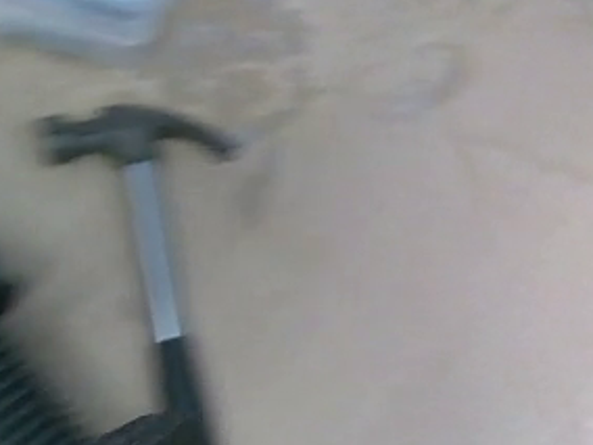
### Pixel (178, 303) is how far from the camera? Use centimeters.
34.9

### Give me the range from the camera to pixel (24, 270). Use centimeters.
34.4

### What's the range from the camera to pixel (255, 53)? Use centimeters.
38.1

